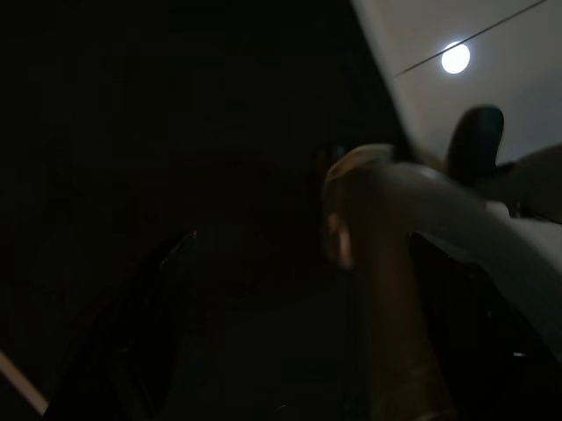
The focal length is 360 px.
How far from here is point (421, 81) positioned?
0.54 metres

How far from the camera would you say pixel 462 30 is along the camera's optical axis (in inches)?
20.65

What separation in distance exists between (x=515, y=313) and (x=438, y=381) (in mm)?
42

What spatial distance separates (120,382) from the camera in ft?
0.22

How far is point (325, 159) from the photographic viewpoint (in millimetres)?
547

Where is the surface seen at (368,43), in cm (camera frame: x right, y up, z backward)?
(12.2, 24.2, -51.8)

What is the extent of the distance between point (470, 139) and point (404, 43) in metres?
0.17

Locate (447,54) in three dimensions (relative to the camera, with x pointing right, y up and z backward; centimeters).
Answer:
(24.3, 23.2, -53.2)

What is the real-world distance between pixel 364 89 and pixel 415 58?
91 mm

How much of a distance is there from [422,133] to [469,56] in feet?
0.43

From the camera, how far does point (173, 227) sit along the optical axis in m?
0.56

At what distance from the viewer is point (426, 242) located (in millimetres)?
100

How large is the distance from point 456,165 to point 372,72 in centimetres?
19.2

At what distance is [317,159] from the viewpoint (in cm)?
54.8

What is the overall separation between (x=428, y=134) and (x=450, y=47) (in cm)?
13.0

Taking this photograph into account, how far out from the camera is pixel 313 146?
54.4 cm

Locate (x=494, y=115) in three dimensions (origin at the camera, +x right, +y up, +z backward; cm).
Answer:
(31.5, 14.2, -53.3)

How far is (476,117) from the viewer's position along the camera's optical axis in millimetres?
544
